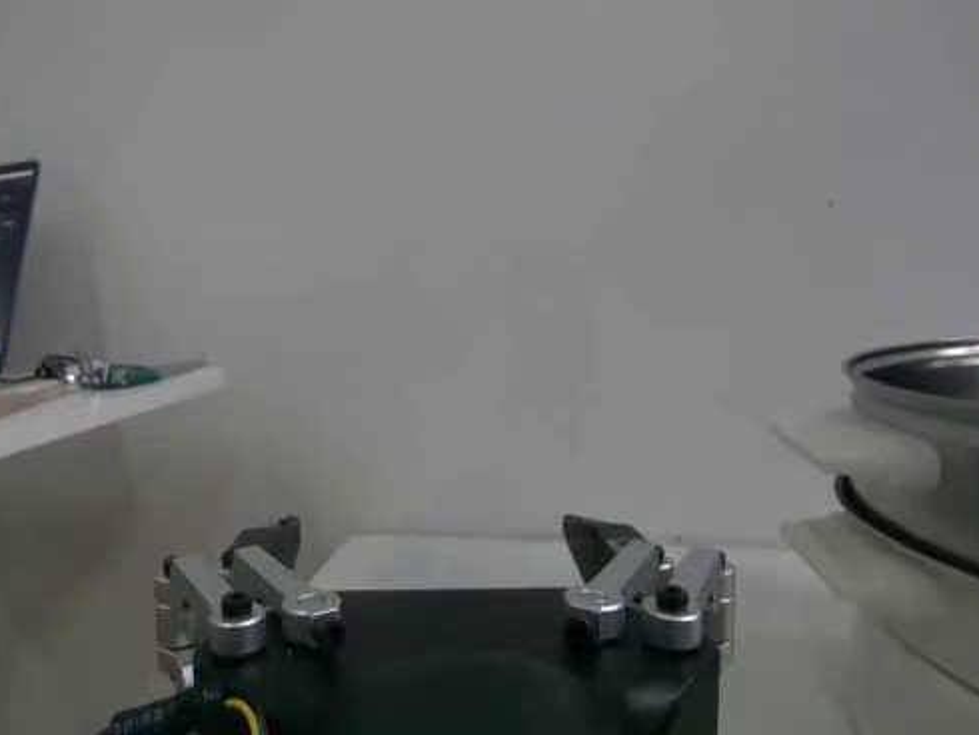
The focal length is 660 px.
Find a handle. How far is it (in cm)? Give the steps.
Location: (854, 448)
Endpoints: (777, 418), (938, 483)
Size in the image = √((938 - 777)² + (483 - 418)²) = 174 px
Actual size ≈ 8.4 cm
Distance = focal length · actual size / size in the image = 660 · 8.4 / 174 = 31.9 cm
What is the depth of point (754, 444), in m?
0.642
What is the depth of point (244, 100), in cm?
74.8
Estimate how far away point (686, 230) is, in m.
0.630
